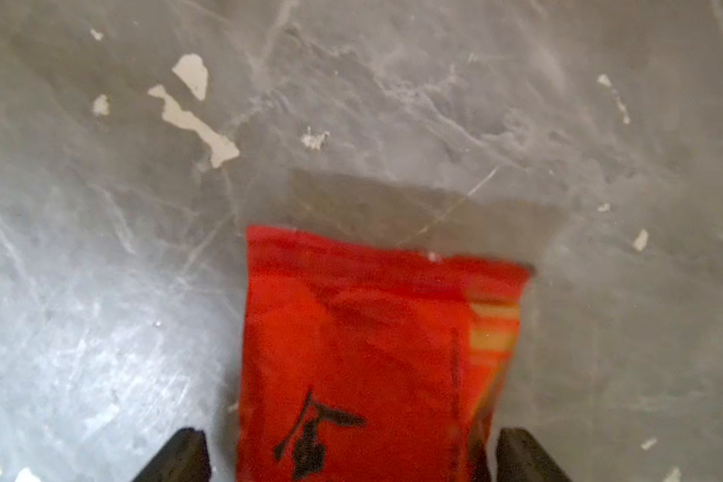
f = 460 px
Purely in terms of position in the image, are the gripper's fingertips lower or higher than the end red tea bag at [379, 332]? The gripper's fingertips are lower in the image.
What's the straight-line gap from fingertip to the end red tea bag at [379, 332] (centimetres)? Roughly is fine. From the end effector fingertips to the end red tea bag at [379, 332] it is 3 centimetres.
